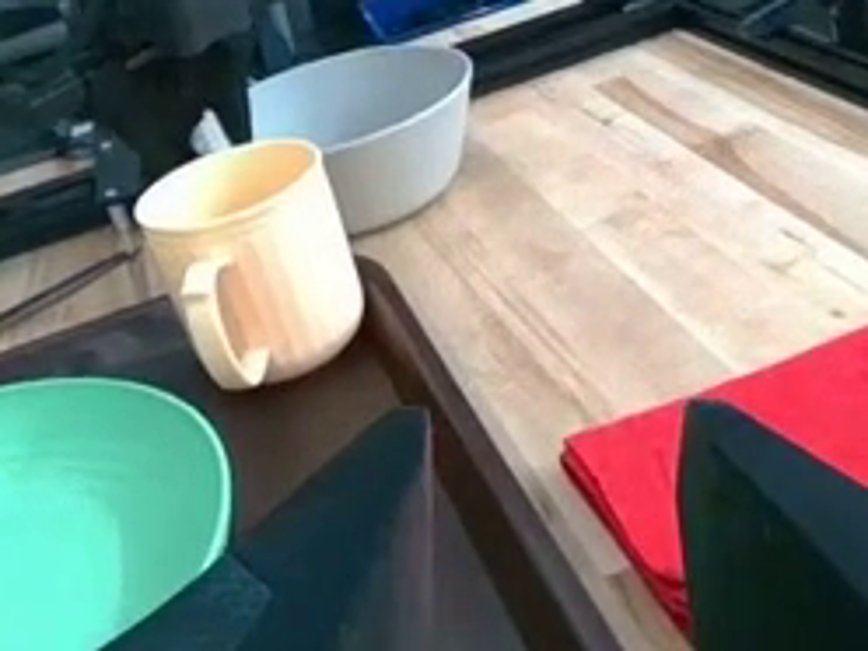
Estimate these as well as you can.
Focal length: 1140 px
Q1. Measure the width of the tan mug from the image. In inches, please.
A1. Approximately 3 inches

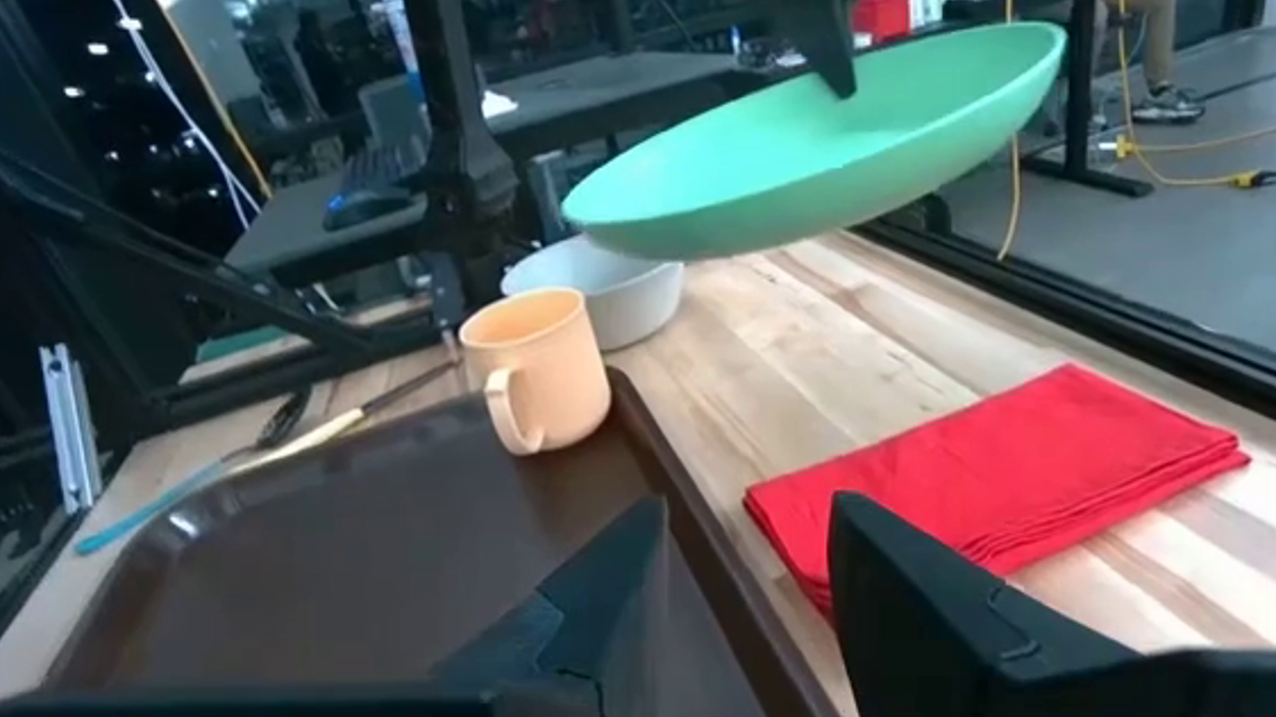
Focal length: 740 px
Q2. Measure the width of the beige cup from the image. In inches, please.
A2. Approximately 3 inches

